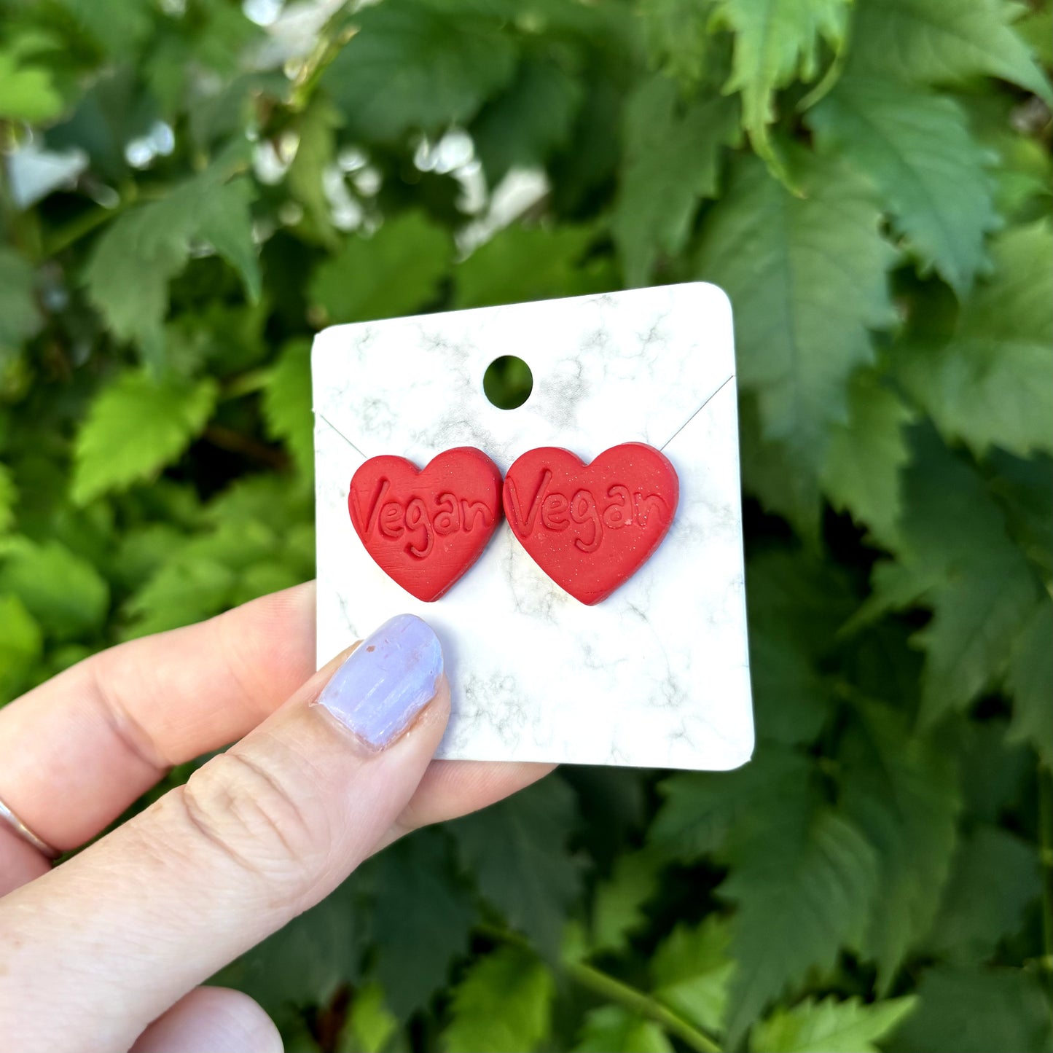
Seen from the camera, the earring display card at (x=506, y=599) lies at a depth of 155 mm.
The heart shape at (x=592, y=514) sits 150 mm from the camera.
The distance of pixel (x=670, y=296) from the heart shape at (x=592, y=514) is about 27 mm.
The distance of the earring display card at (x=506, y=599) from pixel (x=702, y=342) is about 38 mm.
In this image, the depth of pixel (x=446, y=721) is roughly 152 mm.
